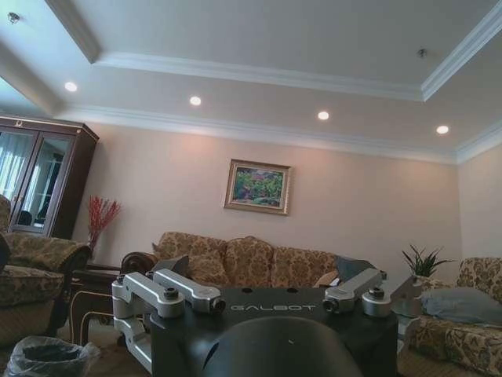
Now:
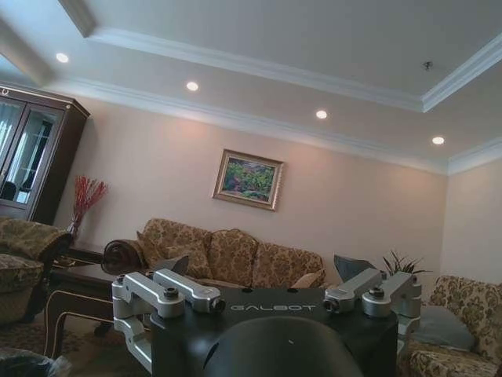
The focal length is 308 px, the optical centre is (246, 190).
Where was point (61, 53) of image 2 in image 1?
[70, 82]
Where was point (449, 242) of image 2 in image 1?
[468, 230]
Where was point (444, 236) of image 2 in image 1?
[462, 225]
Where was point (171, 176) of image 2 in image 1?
[181, 190]
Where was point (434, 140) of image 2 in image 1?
[438, 129]
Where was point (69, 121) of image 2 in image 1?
[80, 145]
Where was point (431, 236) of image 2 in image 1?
[448, 227]
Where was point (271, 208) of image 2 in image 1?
[283, 213]
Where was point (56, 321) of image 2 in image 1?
[80, 321]
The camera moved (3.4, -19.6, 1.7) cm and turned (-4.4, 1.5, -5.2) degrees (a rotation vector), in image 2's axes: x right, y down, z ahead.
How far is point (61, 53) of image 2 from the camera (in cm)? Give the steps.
Match in image 1: (70, 82)
Lens distortion: small
With the camera's turn undone = (70, 82) rotated by (4.4, -1.5, 5.2) degrees = (65, 36)
Disparity in y = 36 − 53 = -17 px
Pixels from centre = 36 − 190 = -154 px
Depth = (focal length × move down − pixels from centre × move ahead) ÷ disparity = (308 × (-19.6) − (-154) × 1.7) ÷ (-17) = (-6036.8 − (-261.8)) ÷ (-17) = -5775 ÷ (-17) = 339.7 cm
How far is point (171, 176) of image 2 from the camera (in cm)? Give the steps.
Match in image 1: (181, 190)
Lens distortion: small
With the camera's turn undone = (181, 190) rotated by (4.4, -1.5, 5.2) degrees = (174, 160)
Disparity in y = 160 − 176 = -16 px
Pixels from centre = 160 − 190 = -30 px
Depth = (focal length × move down − pixels from centre × move ahead) ÷ disparity = (308 × (-19.6) − (-30) × 1.7) ÷ (-16) = (-6036.8 − (-51)) ÷ (-16) = -5985.8 ÷ (-16) = 374.1 cm
